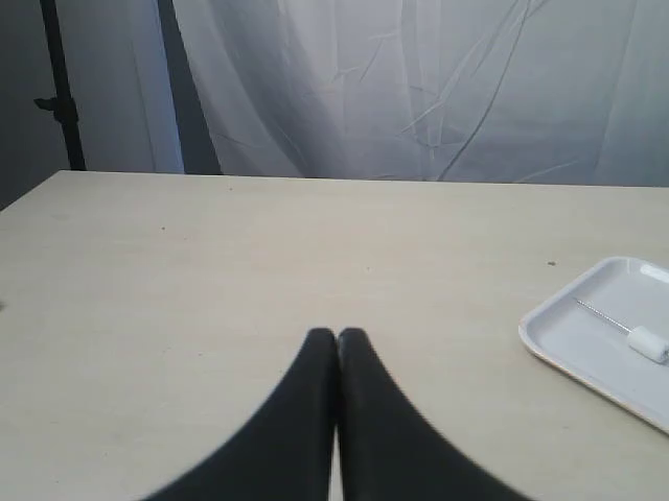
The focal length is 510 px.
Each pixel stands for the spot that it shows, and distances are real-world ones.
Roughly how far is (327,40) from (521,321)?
50.1 cm

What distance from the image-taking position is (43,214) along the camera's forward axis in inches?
23.12

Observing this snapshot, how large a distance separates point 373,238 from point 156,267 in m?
0.219

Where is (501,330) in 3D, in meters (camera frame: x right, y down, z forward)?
(0.135, 0.083, 0.416)

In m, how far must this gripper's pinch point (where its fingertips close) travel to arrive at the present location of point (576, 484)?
0.253

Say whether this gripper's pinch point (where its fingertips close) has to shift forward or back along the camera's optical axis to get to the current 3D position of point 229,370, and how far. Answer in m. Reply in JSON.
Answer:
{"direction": "forward", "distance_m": 0.254}

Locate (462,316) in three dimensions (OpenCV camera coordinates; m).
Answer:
(0.108, 0.075, 0.430)

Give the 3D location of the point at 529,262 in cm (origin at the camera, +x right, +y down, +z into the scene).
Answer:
(19.2, 3.5, 50.6)

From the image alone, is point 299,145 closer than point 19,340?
No

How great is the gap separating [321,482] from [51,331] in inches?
16.33

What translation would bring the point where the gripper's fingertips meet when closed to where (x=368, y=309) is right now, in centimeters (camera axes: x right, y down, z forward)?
(2.8, 3.9, 31.7)

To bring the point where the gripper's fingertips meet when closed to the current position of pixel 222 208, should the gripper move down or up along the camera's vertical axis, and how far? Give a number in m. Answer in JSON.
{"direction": "up", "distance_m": 0.054}

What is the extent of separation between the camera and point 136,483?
297 millimetres

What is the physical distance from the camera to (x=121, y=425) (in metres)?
0.332

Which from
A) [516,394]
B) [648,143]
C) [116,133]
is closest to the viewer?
[516,394]

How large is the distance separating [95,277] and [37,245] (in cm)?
9.9

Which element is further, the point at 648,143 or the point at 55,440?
the point at 648,143

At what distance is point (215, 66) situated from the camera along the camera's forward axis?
0.800 metres

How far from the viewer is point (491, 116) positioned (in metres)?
0.760

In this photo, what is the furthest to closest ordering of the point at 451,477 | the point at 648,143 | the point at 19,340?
the point at 648,143 > the point at 19,340 > the point at 451,477

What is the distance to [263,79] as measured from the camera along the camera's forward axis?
2.555ft

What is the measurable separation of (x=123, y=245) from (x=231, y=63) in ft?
1.250

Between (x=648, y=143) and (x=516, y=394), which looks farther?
(x=648, y=143)

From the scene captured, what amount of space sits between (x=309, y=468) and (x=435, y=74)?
73.6 centimetres

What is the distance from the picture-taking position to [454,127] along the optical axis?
2.538ft

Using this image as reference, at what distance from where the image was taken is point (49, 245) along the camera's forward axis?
52.6 cm

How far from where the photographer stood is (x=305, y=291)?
458mm
